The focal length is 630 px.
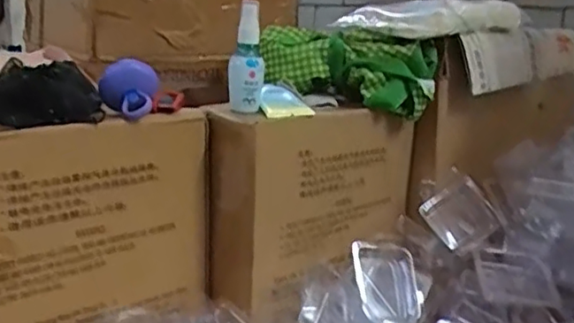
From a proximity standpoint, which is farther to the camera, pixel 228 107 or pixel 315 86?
pixel 315 86

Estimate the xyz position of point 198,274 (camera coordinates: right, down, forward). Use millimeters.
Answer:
(-102, 130, 719)

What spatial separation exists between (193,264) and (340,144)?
0.220 m

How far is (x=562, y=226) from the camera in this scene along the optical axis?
0.769 metres

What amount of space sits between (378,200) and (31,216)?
1.451ft

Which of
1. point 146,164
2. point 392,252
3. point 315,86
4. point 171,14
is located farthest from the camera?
point 171,14

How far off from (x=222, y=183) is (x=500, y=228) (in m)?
0.362

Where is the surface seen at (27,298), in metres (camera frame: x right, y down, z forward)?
(-0.240, 0.127, 0.574)

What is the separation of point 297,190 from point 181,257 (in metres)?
0.150

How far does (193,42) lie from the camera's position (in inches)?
35.95

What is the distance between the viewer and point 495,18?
2.659ft

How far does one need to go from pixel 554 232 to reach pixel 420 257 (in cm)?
16.3

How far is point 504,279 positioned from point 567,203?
0.120 meters

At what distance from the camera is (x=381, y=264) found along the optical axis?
2.372ft

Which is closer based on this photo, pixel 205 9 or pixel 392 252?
pixel 392 252

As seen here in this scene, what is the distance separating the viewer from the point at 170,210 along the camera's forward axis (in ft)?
2.216

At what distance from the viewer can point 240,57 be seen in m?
0.679

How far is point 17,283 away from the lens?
0.559 m

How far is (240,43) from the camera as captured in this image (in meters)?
0.682

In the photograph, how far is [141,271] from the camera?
0.671 m

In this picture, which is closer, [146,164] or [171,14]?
[146,164]

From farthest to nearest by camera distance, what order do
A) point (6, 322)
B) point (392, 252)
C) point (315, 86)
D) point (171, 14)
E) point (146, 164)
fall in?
point (171, 14) → point (315, 86) → point (392, 252) → point (146, 164) → point (6, 322)

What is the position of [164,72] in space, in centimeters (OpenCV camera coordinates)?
(-17.6, -12.8, 89.4)
